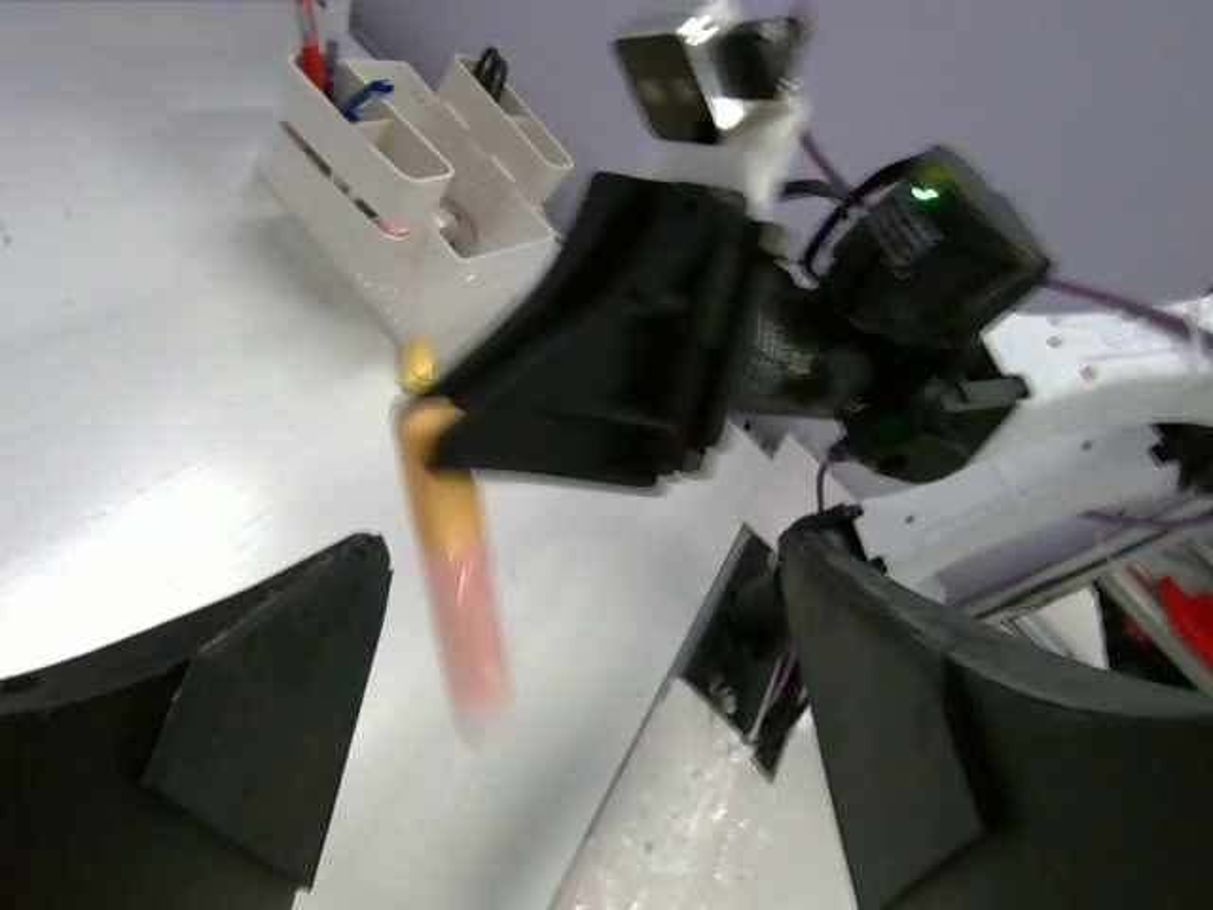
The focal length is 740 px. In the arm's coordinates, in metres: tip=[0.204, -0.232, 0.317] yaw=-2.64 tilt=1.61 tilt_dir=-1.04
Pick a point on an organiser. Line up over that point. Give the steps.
Organiser: at (419, 198)
Where the gripper would land: (236, 869)
Gap right in the image ~ -0.032 m (measured in the arm's xy plane; from this camera angle, the point appears right of the landing spot)
Gap up in the image ~ 0.361 m
Image right, in the arm's axes = (cos(yaw), sin(yaw)) = (cos(-2.64), sin(-2.64)) = (-0.877, -0.481)
Image up, in the arm's axes = (-sin(yaw), cos(yaw)) = (0.481, -0.877)
Move = gap right * image right + gap up * image up = -0.032 * (-0.877, -0.481) + 0.361 * (0.481, -0.877) = (0.202, -0.301) m
New position = tip + move = (0.204, -0.232) + (0.202, -0.301) = (0.406, -0.533) m
Distance to move = sqrt(0.202**2 + (-0.301)**2) = 0.362 m
Already lined up (within 0.02 m)? 0.362 >= 0.02, so no
